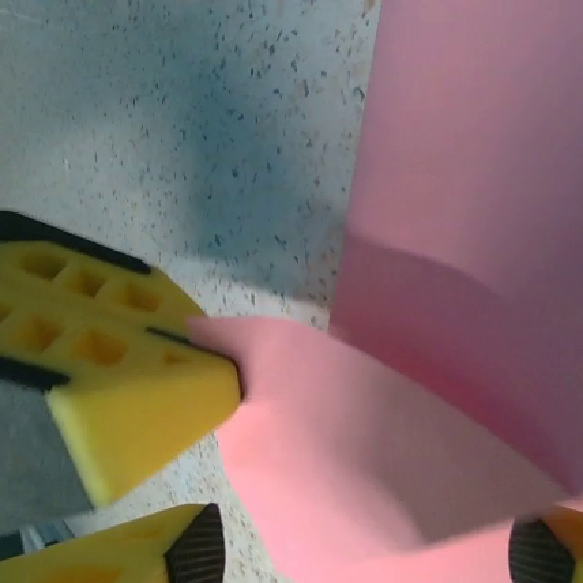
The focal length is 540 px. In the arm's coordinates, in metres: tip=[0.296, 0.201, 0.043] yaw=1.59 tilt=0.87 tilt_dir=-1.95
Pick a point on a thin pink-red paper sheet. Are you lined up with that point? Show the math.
Thin pink-red paper sheet: at (570, 217)
Going straight down, the gripper lands at: (433, 497)
Error right in the image ≈ 0.017 m
Error up in the image ≈ 0.054 m
Image right, in the arm's axes = (cos(yaw), sin(yaw)) = (cos(1.59), sin(1.59)) = (-0.019, 1.000)
Image up, in the arm's axes = (-sin(yaw), cos(yaw)) = (-1.000, -0.019)
Move = error right · image right + error up · image up = 0.017 · (-0.019, 1.000) + 0.054 · (-1.000, -0.019) = (-0.054, 0.016) m
New position = tip + move = (0.296, 0.201) + (-0.054, 0.016) = (0.242, 0.217) m
Distance to move = √((-0.054)² + 0.016²) = 0.056 m
Lined up (within 0.02 m)? 0.056 ≥ 0.02, so no
